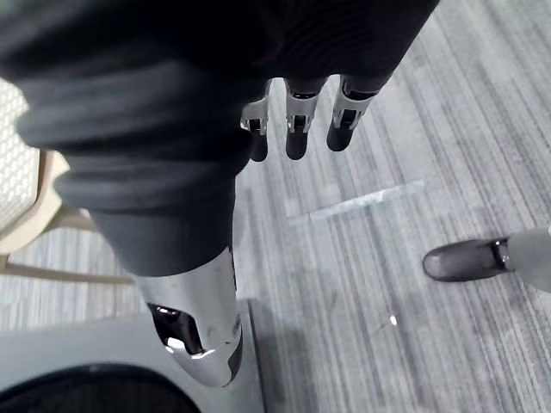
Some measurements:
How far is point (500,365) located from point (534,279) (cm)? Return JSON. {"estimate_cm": 15.9}
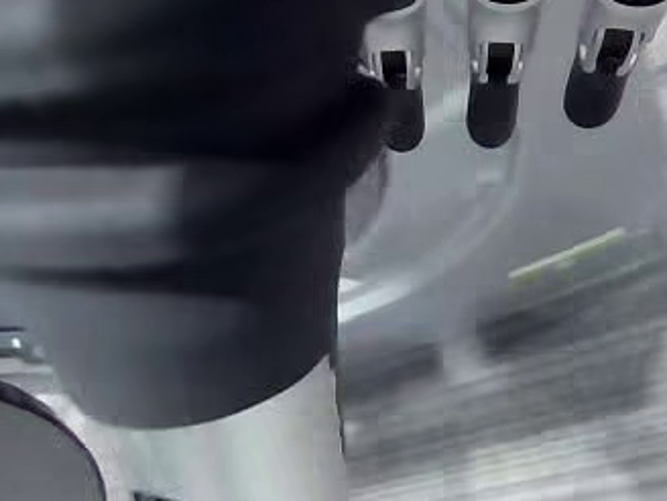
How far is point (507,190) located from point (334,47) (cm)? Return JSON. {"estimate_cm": 29.5}
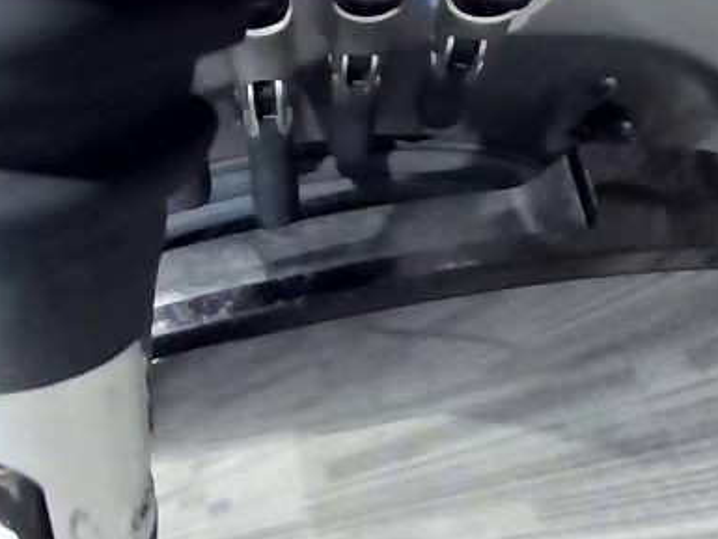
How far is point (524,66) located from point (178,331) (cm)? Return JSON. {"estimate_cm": 11.0}
